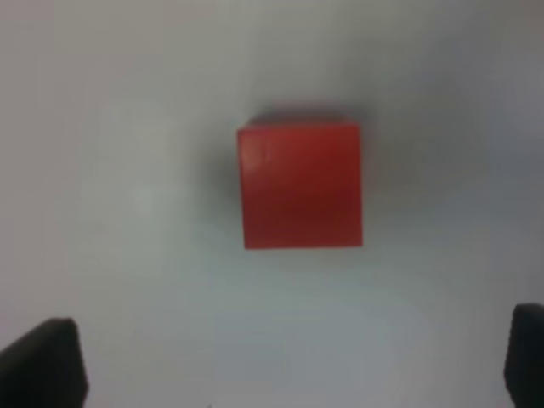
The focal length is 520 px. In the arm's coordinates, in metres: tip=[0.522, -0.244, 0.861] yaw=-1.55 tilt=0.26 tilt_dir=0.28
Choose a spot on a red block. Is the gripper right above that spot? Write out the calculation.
Red block: pixel (299, 169)
Spot straight below the gripper: (287, 240)
Gap right in the picture ≈ 0.004 m
Gap up in the picture ≈ 0.033 m
Picture right, in the arm's axes = (cos(yaw), sin(yaw)) = (cos(-1.55), sin(-1.55)) = (0.021, -1.000)
Picture up, in the arm's axes = (-sin(yaw), cos(yaw)) = (1.000, 0.021)
Move = gap right * picture right + gap up * picture up = 0.004 * (0.021, -1.000) + 0.033 * (1.000, 0.021) = (0.033, -0.003) m
New position = tip + move = (0.522, -0.244) + (0.033, -0.003) = (0.555, -0.247) m
Distance to move = sqrt(0.033^2 + (-0.003)^2) = 0.033 m
Lined up (within 0.02 m)? 0.033 >= 0.02, so no
